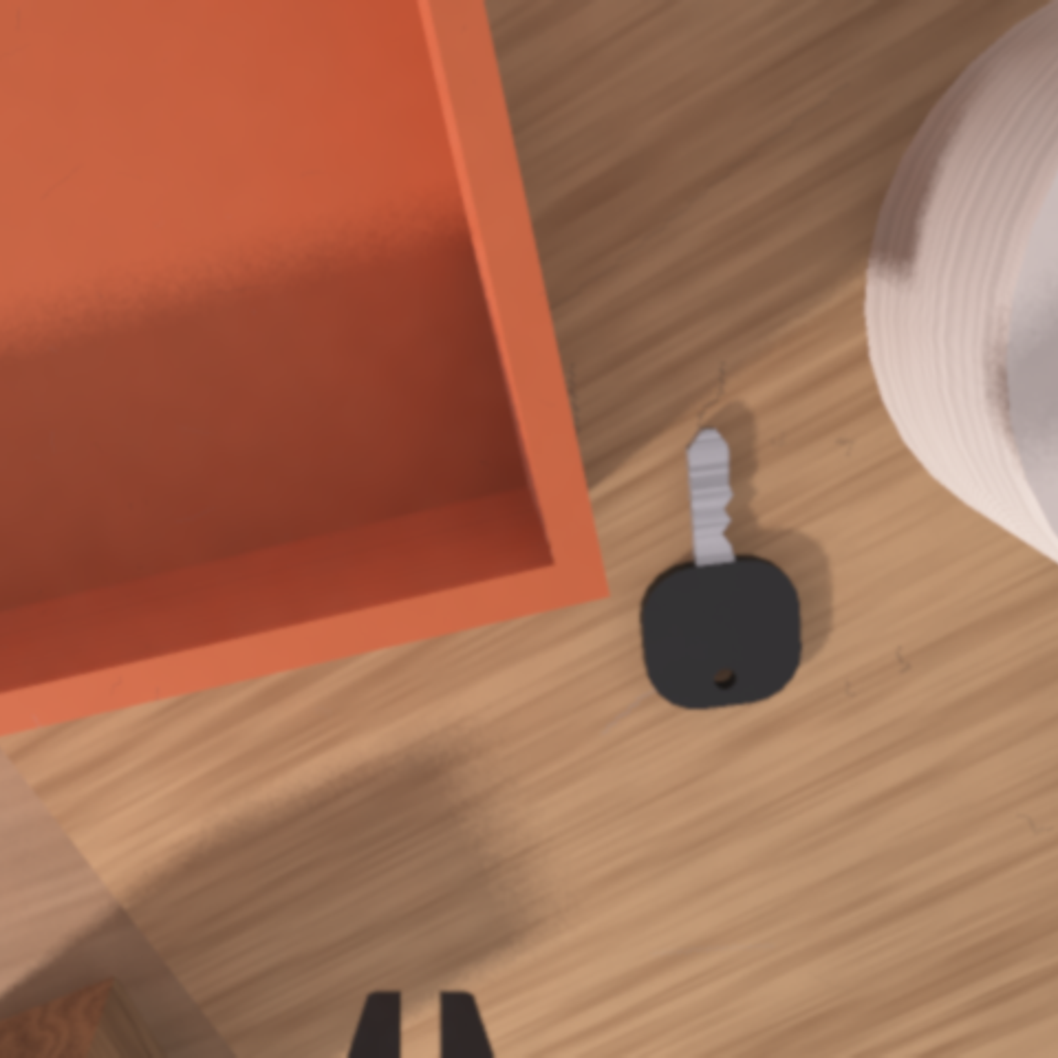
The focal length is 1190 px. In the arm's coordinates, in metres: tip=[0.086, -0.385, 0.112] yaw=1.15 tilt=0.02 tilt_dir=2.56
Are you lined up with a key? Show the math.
Key: pixel (717, 605)
Going straight down, the gripper lands at: (418, 697)
Offset right in the picture: about 0.052 m
Offset up in the picture: about 0.019 m
Picture right, in the arm's axes = (cos(yaw), sin(yaw)) = (cos(1.15), sin(1.15)) = (0.408, 0.913)
Picture up, in the arm's axes = (-sin(yaw), cos(yaw)) = (-0.913, 0.408)
Move = offset right * picture right + offset up * picture up = 0.052 * (0.408, 0.913) + 0.019 * (-0.913, 0.408) = (0.004, 0.055) m
Goal = tip + move = (0.086, -0.385) + (0.004, 0.055) = (0.090, -0.330) m
Length of the move = sqrt(0.004^2 + 0.055^2) = 0.055 m
Lined up (within 0.02 m)? 0.055 >= 0.02, so no
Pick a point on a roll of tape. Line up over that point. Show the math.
Roll of tape: pixel (1006, 318)
Going straight down, the gripper lands at: (418, 697)
Offset right in the picture: about 0.073 m
Offset up in the picture: about 0.073 m
Picture right, in the arm's axes = (cos(yaw), sin(yaw)) = (cos(1.15), sin(1.15)) = (0.408, 0.913)
Picture up, in the arm's axes = (-sin(yaw), cos(yaw)) = (-0.913, 0.408)
Move = offset right * picture right + offset up * picture up = 0.073 * (0.408, 0.913) + 0.073 * (-0.913, 0.408) = (-0.037, 0.096) m
Goal = tip + move = (0.086, -0.385) + (-0.037, 0.096) = (0.049, -0.289) m
Length of the move = sqrt((-0.037)^2 + 0.096^2) = 0.103 m
Lined up already (within 0.02 m)? 0.103 >= 0.02, so no
